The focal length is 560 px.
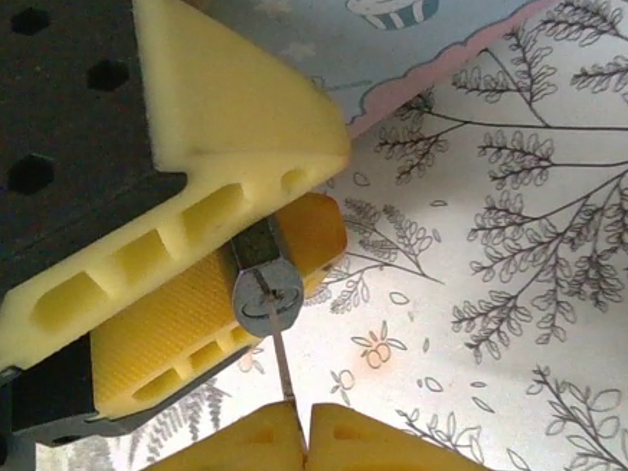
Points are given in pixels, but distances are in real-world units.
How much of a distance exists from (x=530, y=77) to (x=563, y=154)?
0.80 inches

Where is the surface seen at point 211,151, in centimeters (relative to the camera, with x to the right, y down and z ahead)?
(-1.3, -1.1, 7.2)

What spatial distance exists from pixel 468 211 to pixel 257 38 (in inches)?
2.62

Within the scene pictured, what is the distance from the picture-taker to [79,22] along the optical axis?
0.080 m

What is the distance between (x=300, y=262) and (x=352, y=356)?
2.19 inches

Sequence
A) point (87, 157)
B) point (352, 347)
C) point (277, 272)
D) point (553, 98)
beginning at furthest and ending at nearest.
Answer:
point (352, 347)
point (553, 98)
point (277, 272)
point (87, 157)

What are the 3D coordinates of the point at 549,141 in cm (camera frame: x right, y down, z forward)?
(5.1, -2.0, 12.3)

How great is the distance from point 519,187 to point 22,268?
10.3 cm

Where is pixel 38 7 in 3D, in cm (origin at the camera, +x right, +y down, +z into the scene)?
(-4.1, -3.4, 8.1)

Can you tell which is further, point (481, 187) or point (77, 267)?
point (481, 187)

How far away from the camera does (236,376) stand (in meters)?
0.206

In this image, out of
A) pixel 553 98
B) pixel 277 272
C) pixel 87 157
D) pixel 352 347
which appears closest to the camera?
pixel 87 157

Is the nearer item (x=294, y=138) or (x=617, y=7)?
(x=294, y=138)

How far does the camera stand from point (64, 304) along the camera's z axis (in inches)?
3.04

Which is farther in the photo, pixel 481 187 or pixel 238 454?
pixel 481 187

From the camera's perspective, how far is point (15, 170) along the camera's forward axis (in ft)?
0.222

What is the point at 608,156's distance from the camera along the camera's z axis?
113mm

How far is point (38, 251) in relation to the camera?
0.208 feet

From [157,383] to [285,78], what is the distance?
6.8 cm

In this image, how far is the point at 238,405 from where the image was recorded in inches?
8.04

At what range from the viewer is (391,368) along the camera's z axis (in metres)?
0.151

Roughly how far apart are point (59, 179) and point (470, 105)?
0.339ft

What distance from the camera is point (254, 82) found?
0.086 metres
